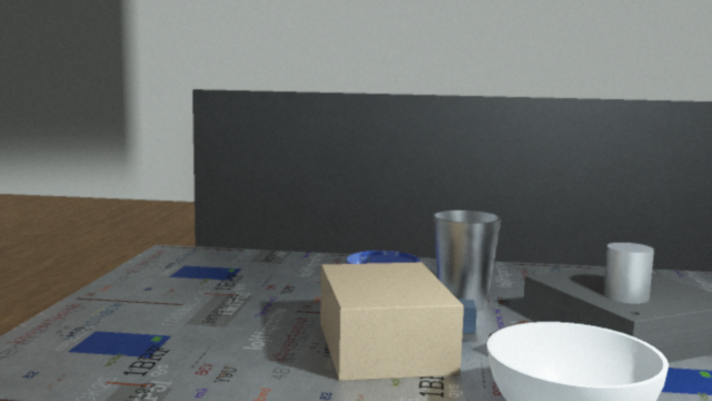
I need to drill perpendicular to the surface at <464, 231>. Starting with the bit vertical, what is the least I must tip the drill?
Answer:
Around 84 deg
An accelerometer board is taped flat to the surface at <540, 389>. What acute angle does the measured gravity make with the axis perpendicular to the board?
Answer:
Around 82 deg
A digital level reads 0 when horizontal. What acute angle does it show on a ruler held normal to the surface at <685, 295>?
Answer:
Around 90 deg
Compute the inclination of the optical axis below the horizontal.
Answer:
Around 10 deg
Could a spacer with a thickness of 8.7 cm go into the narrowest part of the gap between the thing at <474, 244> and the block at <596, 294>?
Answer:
No
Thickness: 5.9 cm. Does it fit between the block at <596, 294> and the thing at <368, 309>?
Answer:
Yes
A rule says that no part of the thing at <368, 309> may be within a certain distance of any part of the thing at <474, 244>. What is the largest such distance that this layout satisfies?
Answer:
Around 4.7 cm
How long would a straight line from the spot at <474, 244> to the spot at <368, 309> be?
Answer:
Around 22.9 cm
